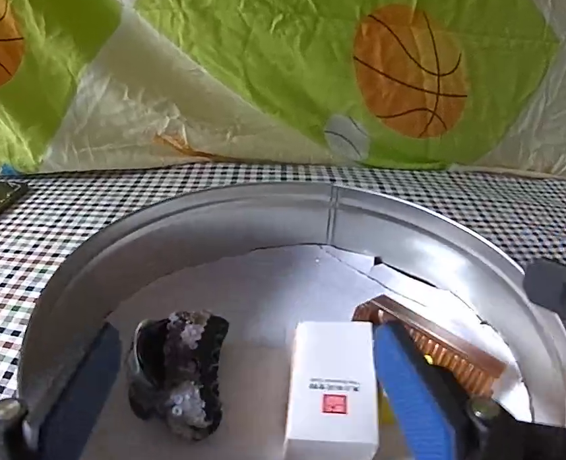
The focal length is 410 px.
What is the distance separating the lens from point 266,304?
0.265m

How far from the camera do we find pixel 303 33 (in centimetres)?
39.0

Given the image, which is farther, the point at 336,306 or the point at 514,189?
the point at 514,189

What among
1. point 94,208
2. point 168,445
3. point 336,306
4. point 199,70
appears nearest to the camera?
point 168,445

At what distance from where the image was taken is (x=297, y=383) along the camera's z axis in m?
0.180

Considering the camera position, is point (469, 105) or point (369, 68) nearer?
point (369, 68)

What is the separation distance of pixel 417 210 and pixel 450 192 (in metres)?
0.226

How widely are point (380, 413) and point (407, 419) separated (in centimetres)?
8.8

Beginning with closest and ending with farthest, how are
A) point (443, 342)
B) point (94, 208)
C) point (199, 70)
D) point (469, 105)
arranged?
point (443, 342) → point (94, 208) → point (199, 70) → point (469, 105)

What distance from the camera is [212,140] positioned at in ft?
1.537

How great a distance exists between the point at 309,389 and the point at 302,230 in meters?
0.152

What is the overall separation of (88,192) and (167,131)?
118 millimetres

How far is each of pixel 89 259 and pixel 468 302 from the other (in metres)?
0.244

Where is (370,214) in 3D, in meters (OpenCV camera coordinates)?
(0.064, -0.011, 0.291)

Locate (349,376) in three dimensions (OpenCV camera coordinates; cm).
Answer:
(3.3, 7.1, 18.5)

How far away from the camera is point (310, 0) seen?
0.371 m

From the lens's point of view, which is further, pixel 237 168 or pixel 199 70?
pixel 237 168

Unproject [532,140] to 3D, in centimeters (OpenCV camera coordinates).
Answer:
(35.9, -12.3, 48.6)

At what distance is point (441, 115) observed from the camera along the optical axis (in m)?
0.455

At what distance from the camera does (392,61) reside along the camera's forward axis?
414 mm

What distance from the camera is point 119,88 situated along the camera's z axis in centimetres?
41.1

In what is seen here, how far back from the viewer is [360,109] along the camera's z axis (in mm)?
450

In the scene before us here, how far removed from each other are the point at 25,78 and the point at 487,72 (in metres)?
0.554
